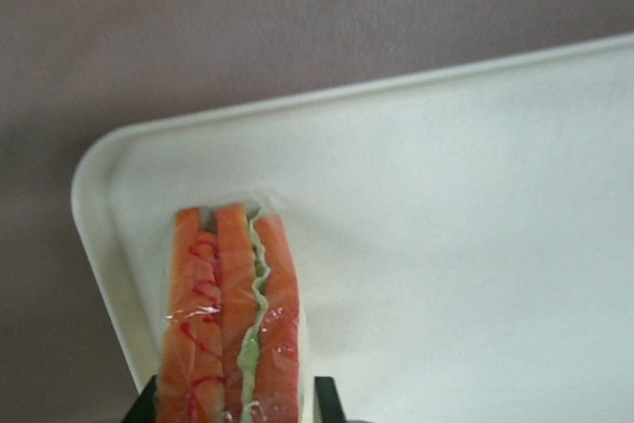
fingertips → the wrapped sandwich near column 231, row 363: 3.4 cm.
